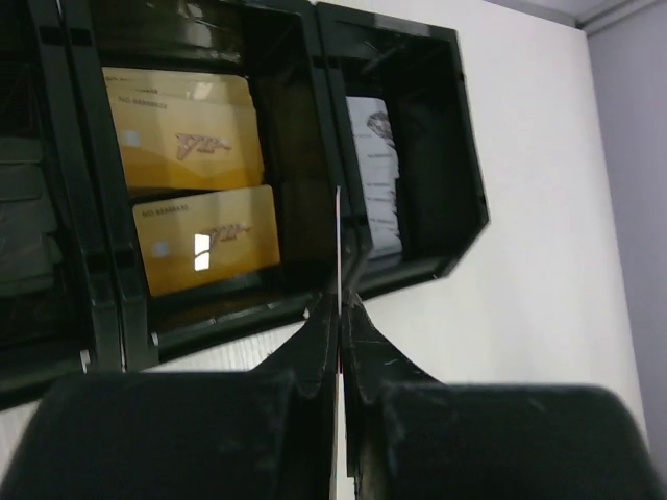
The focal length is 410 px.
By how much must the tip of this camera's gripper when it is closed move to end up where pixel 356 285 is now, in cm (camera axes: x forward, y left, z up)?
(10.3, -1.0, -0.3)

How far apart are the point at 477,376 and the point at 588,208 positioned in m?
0.300

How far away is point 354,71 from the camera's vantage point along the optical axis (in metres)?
0.290

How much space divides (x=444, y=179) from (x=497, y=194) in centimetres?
14.6

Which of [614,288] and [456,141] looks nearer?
[456,141]

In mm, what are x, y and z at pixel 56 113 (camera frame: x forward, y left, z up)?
(153, 107, 52)

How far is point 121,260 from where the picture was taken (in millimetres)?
159

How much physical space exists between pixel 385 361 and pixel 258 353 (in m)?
0.202

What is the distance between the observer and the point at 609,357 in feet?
1.746

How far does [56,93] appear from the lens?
0.502 feet

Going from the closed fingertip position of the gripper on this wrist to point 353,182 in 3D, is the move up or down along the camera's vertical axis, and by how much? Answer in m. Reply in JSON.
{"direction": "up", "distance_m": 0.057}

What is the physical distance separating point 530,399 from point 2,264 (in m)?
0.240

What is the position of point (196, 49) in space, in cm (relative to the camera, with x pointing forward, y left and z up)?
(22.5, 8.0, 11.2)

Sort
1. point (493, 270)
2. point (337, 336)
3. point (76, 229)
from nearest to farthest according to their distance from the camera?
point (337, 336), point (76, 229), point (493, 270)

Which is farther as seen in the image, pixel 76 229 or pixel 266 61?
pixel 266 61

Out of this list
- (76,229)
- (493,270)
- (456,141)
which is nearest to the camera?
(76,229)

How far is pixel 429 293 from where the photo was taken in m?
0.360

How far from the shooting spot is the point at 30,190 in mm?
202

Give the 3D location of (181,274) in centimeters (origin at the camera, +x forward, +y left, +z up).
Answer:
(23.2, 9.0, -1.4)

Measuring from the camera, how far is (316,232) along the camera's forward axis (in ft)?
0.788

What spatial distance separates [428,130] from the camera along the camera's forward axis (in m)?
0.313

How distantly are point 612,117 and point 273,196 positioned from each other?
591 millimetres

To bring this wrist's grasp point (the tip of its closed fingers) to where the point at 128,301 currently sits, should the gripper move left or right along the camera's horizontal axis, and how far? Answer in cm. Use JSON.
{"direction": "left", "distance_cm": 8.4}

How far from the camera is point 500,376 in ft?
1.328

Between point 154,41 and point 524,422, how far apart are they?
24.1 cm

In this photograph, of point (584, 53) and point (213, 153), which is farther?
point (584, 53)

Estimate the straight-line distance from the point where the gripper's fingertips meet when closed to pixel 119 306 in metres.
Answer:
0.089
